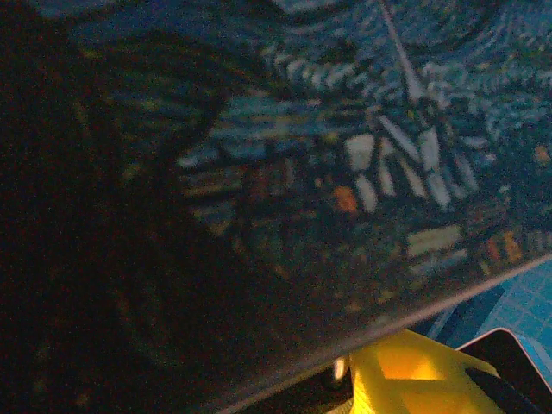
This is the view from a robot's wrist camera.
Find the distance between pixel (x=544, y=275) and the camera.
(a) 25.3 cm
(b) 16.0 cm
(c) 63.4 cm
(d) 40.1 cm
c
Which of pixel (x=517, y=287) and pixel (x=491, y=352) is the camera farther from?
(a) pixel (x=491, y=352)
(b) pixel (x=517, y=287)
b
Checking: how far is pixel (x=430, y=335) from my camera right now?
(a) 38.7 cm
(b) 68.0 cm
b
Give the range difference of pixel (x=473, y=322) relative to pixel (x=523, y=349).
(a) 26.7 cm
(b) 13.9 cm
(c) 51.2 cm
c
